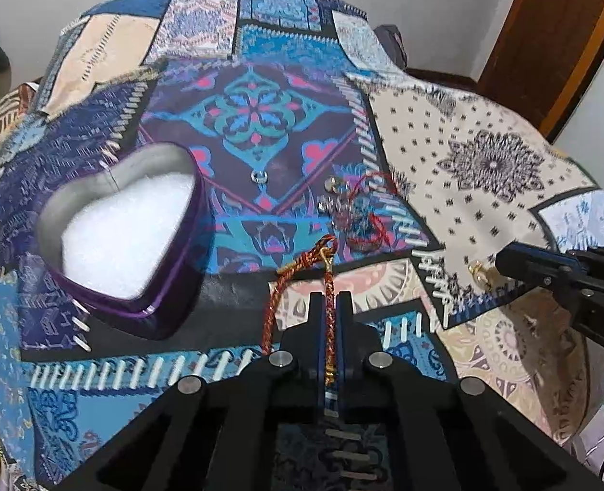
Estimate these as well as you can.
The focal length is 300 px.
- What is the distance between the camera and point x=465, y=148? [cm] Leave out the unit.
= 25.5
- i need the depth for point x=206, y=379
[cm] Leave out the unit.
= 11.2
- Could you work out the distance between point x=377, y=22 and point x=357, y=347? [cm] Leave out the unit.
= 177.7
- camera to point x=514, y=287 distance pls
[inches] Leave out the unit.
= 6.8
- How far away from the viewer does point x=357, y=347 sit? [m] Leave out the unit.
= 0.081
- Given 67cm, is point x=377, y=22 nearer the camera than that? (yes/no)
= No.
